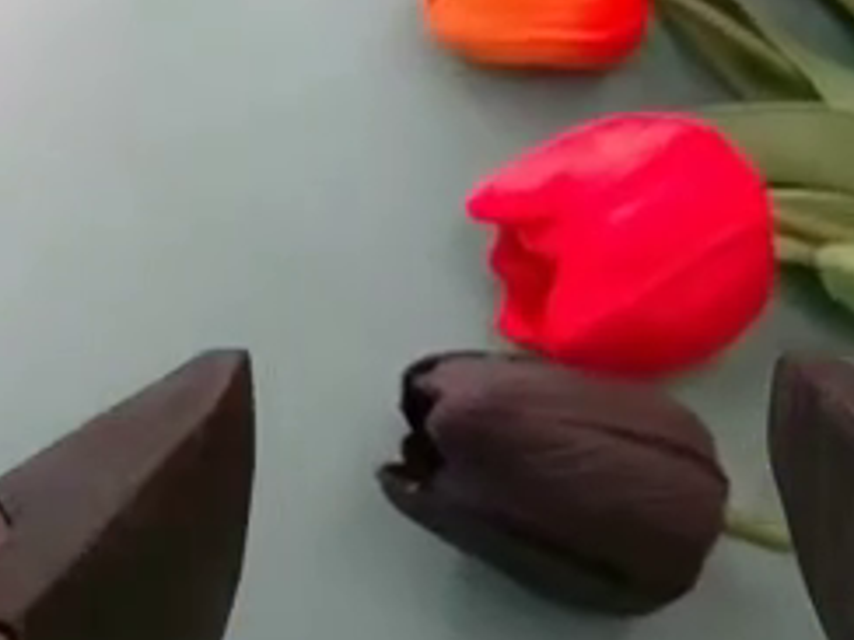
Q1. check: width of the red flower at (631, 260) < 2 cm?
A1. no

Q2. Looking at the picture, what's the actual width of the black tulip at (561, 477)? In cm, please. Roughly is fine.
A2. 3

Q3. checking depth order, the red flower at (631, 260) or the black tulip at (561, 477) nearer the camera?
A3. black tulip

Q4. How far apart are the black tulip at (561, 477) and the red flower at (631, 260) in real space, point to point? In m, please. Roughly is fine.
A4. 0.04

